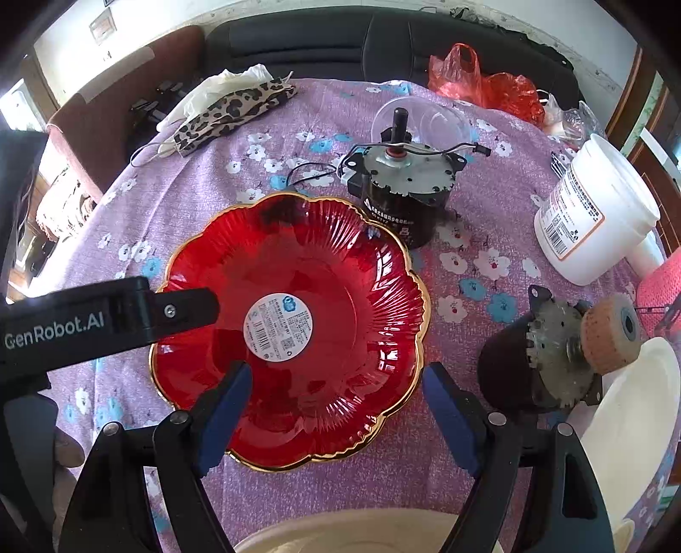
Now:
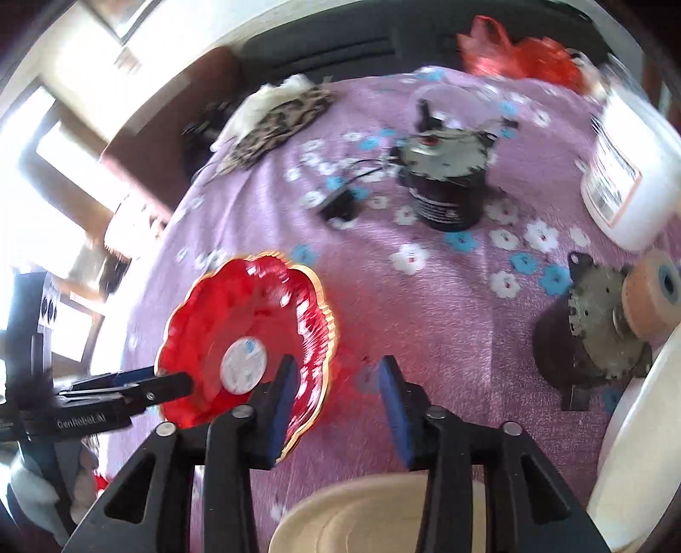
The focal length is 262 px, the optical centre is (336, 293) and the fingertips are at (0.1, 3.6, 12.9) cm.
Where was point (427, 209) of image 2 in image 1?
[380, 223]
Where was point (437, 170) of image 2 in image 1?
[399, 184]
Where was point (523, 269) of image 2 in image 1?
[471, 294]
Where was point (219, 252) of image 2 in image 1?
[145, 244]
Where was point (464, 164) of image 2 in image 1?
[430, 183]
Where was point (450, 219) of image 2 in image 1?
[402, 237]
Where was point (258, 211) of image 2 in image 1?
[193, 203]
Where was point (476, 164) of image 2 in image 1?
[442, 185]
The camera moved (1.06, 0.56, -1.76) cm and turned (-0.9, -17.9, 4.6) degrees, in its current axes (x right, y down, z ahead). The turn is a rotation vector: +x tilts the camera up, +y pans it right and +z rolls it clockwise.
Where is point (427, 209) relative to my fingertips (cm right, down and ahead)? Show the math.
In image 1: (380, 223)
Lens distortion: too large to triangulate
Depth by eye ≈ 16.1 cm
Right of the camera ≈ 6.1 cm
Down from the camera ≈ -5.6 cm
Offset = (right, down, depth) - fingertips = (6.1, -5.6, 16.1) - (0.1, 3.6, 12.9) = (6.0, -9.2, 3.2) cm
Between the fingers? no
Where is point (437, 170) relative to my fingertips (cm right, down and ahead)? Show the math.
In image 1: (399, 184)
Lens distortion: too large to triangulate
Depth by eye ≈ 13.3 cm
Right of the camera ≈ 5.9 cm
Down from the camera ≈ -7.2 cm
Offset = (right, down, depth) - fingertips = (5.9, -7.2, 13.3) - (0.1, 3.6, 12.9) = (5.8, -10.8, 0.4) cm
Between the fingers? no
